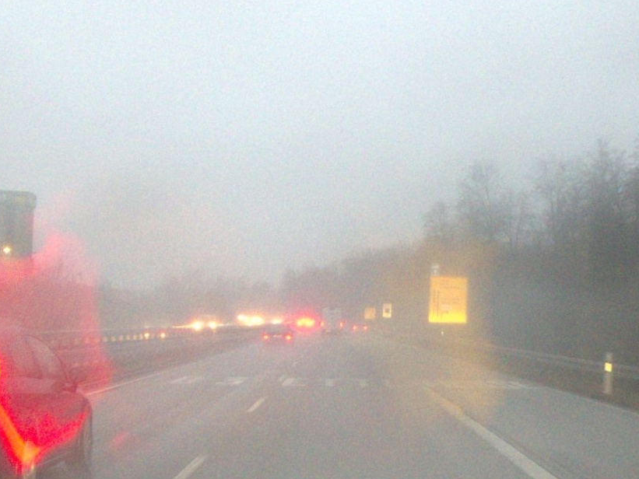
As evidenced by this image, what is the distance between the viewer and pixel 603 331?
29707 mm

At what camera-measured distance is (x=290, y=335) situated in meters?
68.8

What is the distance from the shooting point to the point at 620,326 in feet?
97.0

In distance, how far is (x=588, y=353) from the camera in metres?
29.7

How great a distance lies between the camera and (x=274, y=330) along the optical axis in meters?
68.7

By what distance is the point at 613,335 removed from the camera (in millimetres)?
29515

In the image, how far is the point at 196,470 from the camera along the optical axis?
13.0 m

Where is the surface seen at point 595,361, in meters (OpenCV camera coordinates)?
(6.57, 2.78, 29.59)

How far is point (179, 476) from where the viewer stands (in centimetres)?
1194

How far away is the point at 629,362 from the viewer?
2947cm
